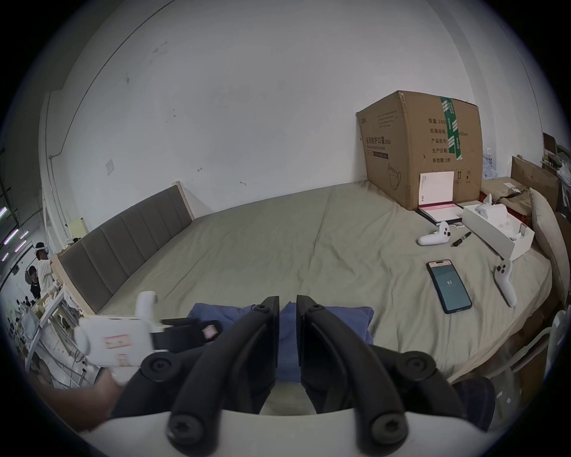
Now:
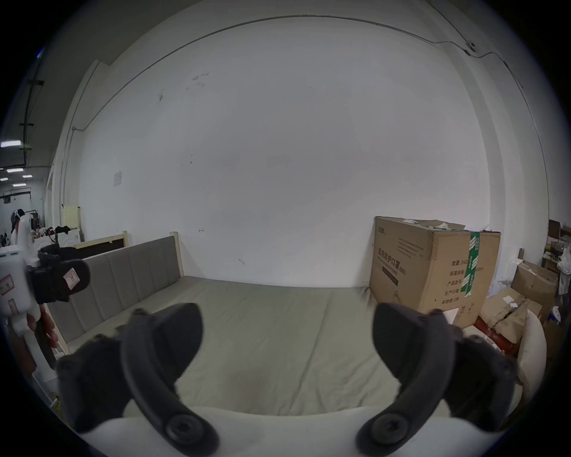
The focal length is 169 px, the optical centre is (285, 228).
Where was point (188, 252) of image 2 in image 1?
[193, 195]
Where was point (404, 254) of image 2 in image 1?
[385, 126]
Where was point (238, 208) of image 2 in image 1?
[228, 135]
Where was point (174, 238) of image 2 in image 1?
[177, 186]
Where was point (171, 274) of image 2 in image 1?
[182, 218]
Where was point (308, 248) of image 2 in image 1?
[301, 152]
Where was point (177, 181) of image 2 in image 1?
[166, 136]
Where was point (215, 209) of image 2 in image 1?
[207, 145]
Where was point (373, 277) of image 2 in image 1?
[368, 167]
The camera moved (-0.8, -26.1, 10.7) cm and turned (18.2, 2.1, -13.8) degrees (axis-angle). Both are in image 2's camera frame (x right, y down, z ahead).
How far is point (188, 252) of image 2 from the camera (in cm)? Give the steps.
Match in image 1: (193, 195)
Lens distortion: too large to triangulate
Depth ≈ 125.8 cm
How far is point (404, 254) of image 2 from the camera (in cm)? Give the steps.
Match in image 1: (385, 126)
Lens distortion: too large to triangulate
Depth ≈ 63.1 cm
